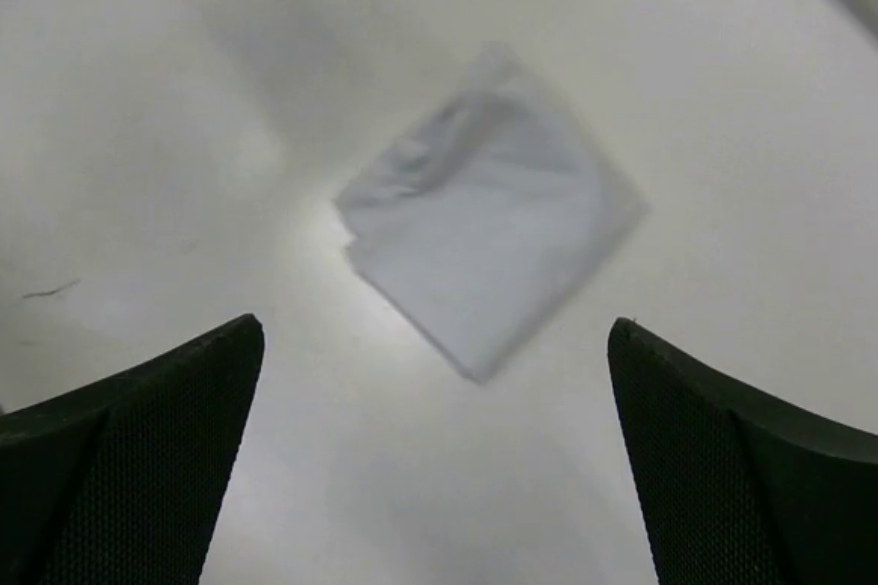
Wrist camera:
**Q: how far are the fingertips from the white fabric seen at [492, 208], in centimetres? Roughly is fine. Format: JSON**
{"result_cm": 29}

